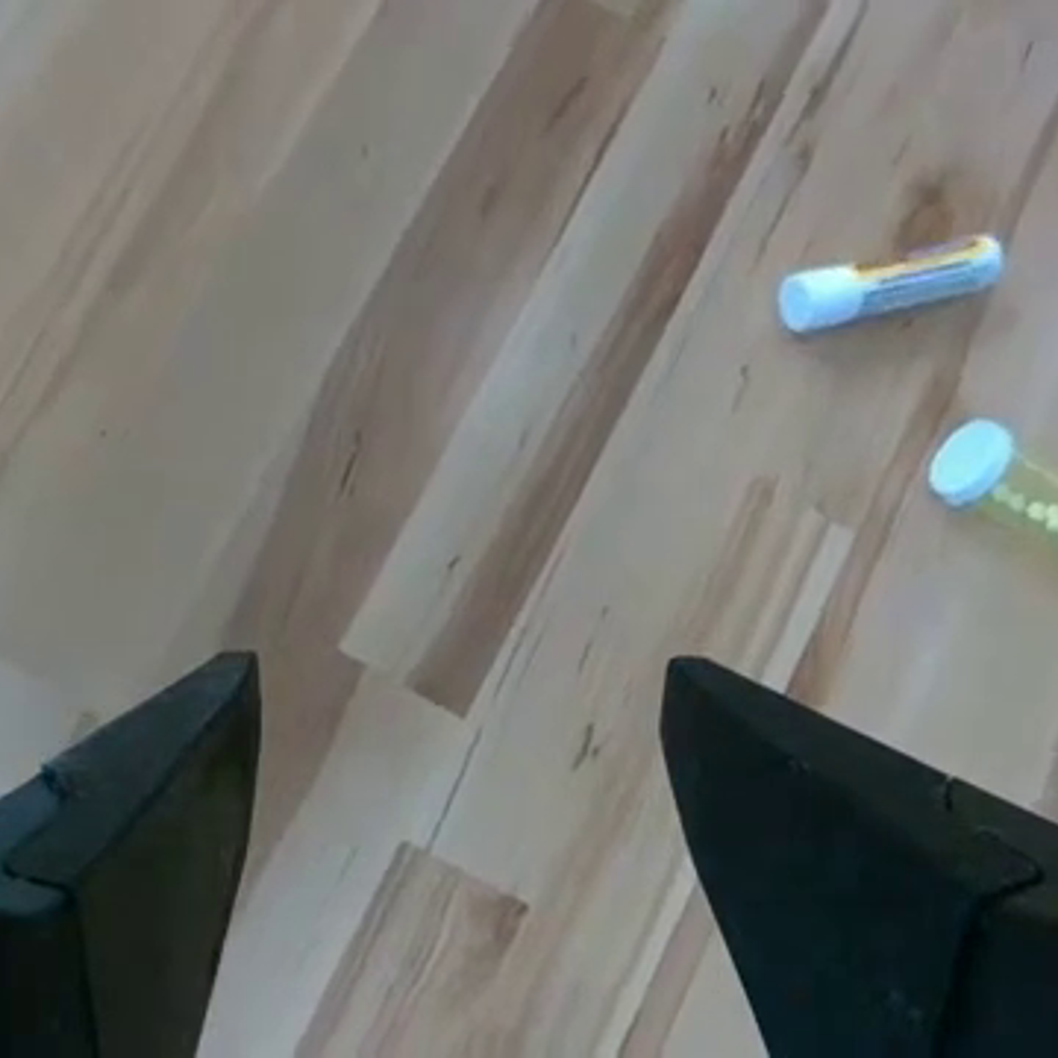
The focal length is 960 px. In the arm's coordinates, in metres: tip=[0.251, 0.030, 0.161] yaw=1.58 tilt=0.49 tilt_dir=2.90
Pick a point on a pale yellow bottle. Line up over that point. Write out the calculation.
Pale yellow bottle: pixel (991, 483)
Going straight down, the gripper lands at: (352, 674)
Offset right in the picture ≈ 0.202 m
Offset up in the picture ≈ 0.058 m
Picture right, in the arm's axes = (cos(yaw), sin(yaw)) = (cos(1.58), sin(1.58)) = (-0.009, 1.000)
Picture up, in the arm's axes = (-sin(yaw), cos(yaw)) = (-1.000, -0.009)
Move = offset right × picture right + offset up × picture up = 0.202 × (-0.009, 1.000) + 0.058 × (-1.000, -0.009) = (-0.060, 0.201) m
Goal = tip + move = (0.251, 0.030) + (-0.060, 0.201) = (0.191, 0.231) m
Length of the move = √((-0.060)² + 0.201²) = 0.210 m
Lined up already (within 0.02 m)? 0.210 ≥ 0.02, so no
